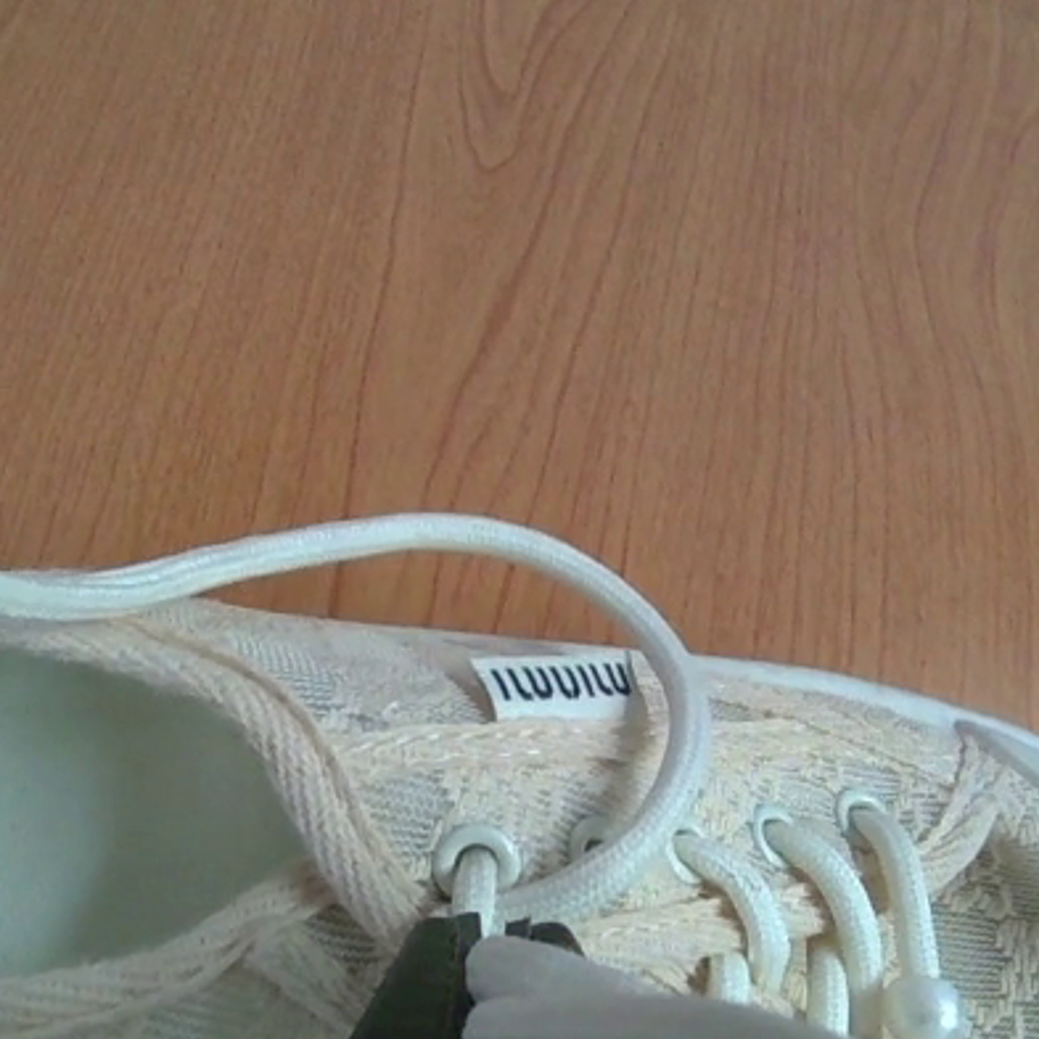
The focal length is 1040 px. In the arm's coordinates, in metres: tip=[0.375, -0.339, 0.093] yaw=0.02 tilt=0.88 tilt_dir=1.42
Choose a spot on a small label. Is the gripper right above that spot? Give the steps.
Small label: pixel (569, 686)
Spot straight below the gripper: (494, 986)
Error right in the image ~ 0.013 m
Error up in the image ~ 0.037 m
Image right, in the arm's axes = (cos(yaw), sin(yaw)) = (cos(0.02), sin(0.02)) = (1.000, 0.020)
Image up, in the arm's axes = (-sin(yaw), cos(yaw)) = (-0.020, 1.000)
Move = error right * image right + error up * image up = 0.013 * (1.000, 0.020) + 0.037 * (-0.020, 1.000) = (0.012, 0.037) m
Target = tip + move = (0.375, -0.339) + (0.012, 0.037) = (0.387, -0.302) m
Length of the move = sqrt(0.012**2 + 0.037**2) = 0.039 m
Lined up (within 0.02 m)? 0.039 >= 0.02, so no
